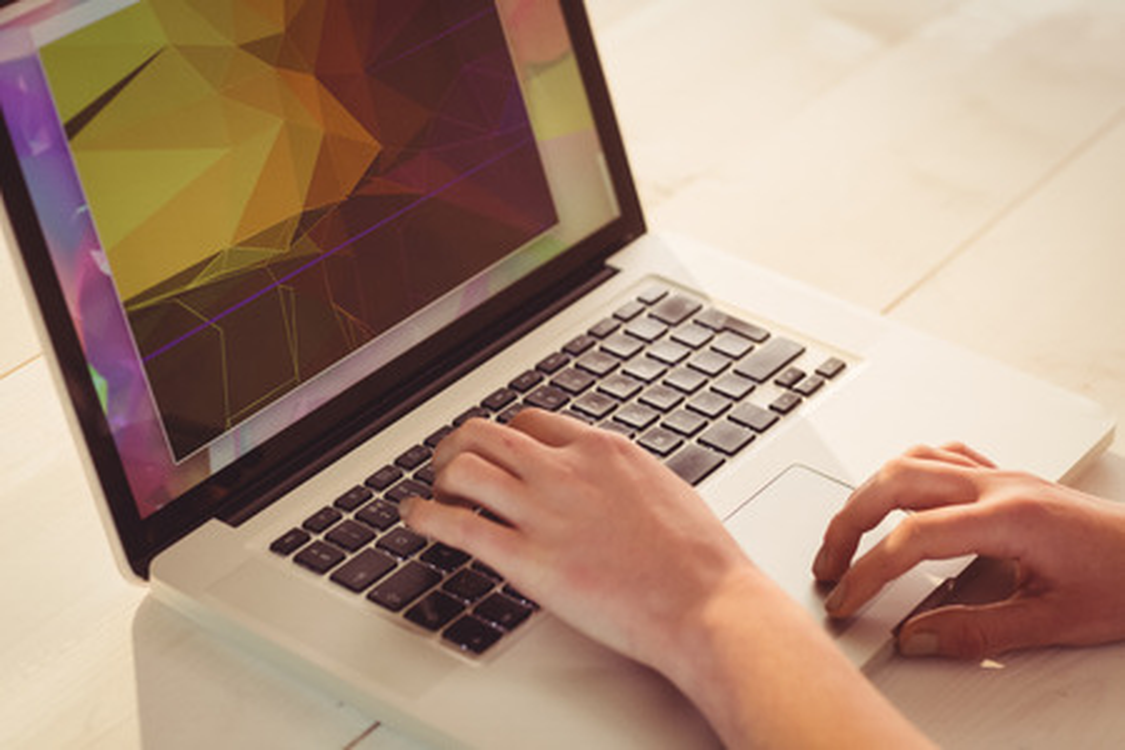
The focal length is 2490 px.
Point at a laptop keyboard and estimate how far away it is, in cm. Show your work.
Position in the image: (596, 383)
Endpoints: (336, 583), (771, 333)
Size in the image = √((771 − 336)² + (583 − 333)²) = 502 px
Physical size ≈ 21.5 cm
Depth = focal length × physical size ÷ size in the image = 2490 × 21.5 ÷ 502 = 106.6 cm
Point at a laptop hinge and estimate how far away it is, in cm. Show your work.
Position in the image: (421, 393)
Endpoints: (221, 518), (611, 268)
Size in the image = √((611 − 221)² + (518 − 268)²) = 463 px
Physical size ≈ 20.6 cm
Depth = focal length × physical size ÷ size in the image = 2490 × 20.6 ÷ 463 = 110.8 cm
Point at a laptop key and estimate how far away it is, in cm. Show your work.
Position in the image: (403, 586)
Endpoints: (373, 601), (436, 571)
Size in the image = √((436 − 373)² + (601 − 571)²) = 70 px
Physical size ≈ 2.7 cm
Depth = focal length × physical size ÷ size in the image = 2490 × 2.7 ÷ 70 = 96.0 cm
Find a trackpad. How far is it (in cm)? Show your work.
Position in the image: (798, 541)
Endpoints: (753, 496), (901, 618)
Size in the image = √((901 − 753)² + (618 − 496)²) = 192 px
Physical size ≈ 7.7 cm
Depth = focal length × physical size ÷ size in the image = 2490 × 7.7 ÷ 192 = 99.9 cm
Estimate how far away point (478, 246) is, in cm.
110.9
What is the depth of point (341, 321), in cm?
105.9
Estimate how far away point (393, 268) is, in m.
1.076
